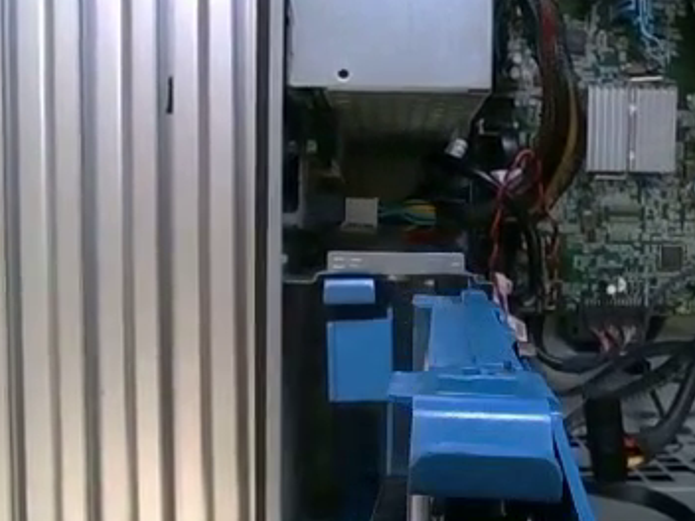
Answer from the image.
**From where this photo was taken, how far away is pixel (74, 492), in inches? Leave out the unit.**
16.1

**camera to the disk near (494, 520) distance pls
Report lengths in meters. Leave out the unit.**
0.107

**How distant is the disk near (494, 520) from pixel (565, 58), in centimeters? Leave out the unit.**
24.6

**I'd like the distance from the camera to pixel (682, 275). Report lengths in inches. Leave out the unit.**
14.8

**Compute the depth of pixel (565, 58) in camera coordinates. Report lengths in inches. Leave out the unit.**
12.3

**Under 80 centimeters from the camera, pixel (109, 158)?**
Yes.

